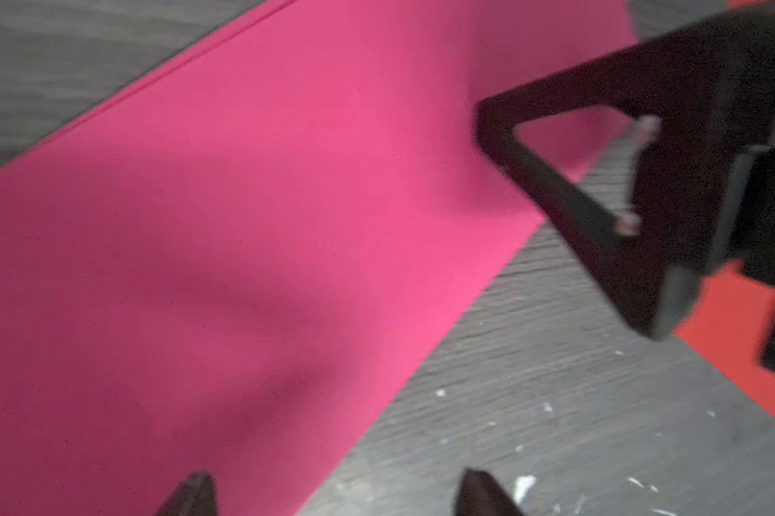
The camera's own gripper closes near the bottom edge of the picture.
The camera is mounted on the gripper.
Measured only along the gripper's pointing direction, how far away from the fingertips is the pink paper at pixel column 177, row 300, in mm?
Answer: around 30 mm
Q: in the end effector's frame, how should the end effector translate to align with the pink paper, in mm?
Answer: 36 mm left, 27 mm up
